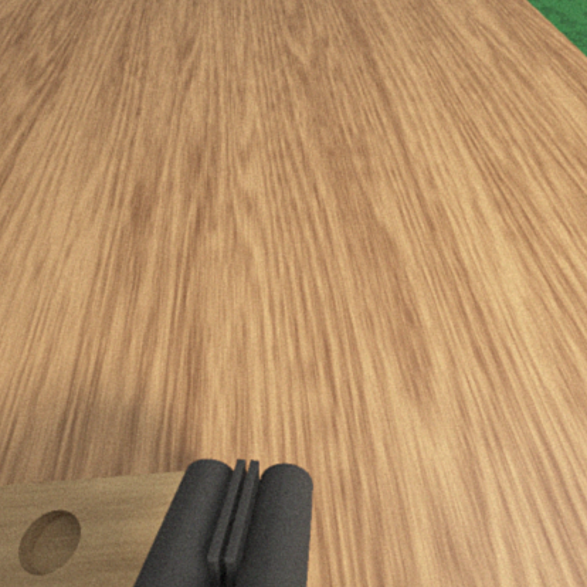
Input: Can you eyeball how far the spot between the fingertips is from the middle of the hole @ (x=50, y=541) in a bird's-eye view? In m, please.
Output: ~0.06 metres.
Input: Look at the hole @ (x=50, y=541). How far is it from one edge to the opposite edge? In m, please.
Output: ~0.02 metres.
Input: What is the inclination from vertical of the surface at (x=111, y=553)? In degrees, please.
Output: ~90 deg.
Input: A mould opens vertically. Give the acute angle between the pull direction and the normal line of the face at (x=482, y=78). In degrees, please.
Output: ~0 deg.
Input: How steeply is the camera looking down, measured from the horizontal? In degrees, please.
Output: ~51 deg.
